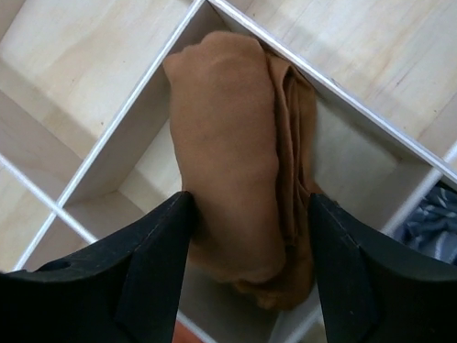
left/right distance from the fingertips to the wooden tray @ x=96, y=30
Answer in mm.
Looks like 80 millimeters to the left.
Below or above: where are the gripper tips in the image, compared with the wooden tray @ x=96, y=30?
The gripper tips appear below the wooden tray @ x=96, y=30 in the image.
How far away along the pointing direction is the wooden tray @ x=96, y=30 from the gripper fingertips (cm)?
9.2 centimeters from the fingertips.
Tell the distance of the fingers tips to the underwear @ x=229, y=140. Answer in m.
The underwear @ x=229, y=140 is 0.030 meters away.
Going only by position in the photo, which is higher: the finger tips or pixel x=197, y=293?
The finger tips are higher in the photo.
